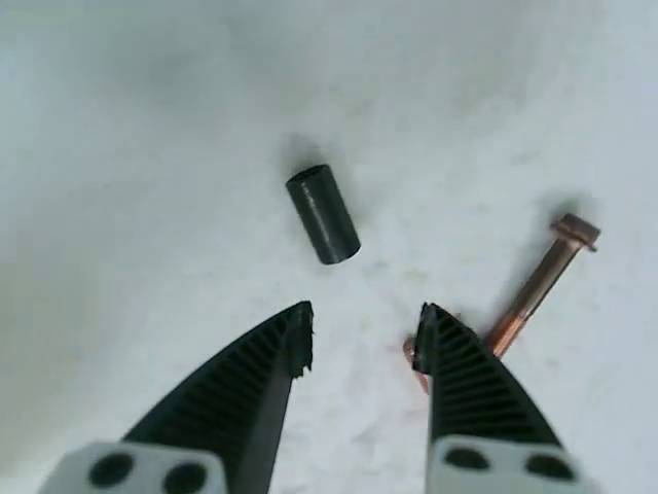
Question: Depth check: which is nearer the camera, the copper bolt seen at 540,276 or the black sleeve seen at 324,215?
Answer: Going with the black sleeve.

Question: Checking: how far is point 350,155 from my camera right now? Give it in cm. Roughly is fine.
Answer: Point 350,155 sits about 18 centimetres away.

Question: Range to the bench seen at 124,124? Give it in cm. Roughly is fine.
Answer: It's roughly 16 centimetres from the lens.

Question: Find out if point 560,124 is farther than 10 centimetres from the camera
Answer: Yes

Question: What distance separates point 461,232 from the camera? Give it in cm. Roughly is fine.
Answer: 20 centimetres, roughly.

